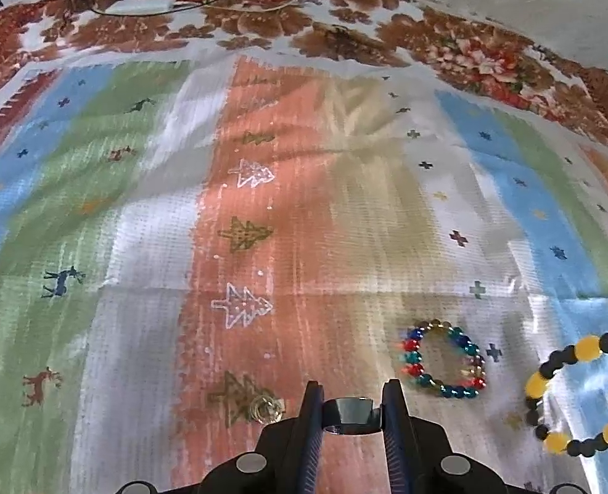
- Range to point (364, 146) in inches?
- About 16.4 inches.
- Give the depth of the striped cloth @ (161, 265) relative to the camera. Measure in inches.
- About 10.7 inches.
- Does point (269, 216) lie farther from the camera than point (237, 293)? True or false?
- True.
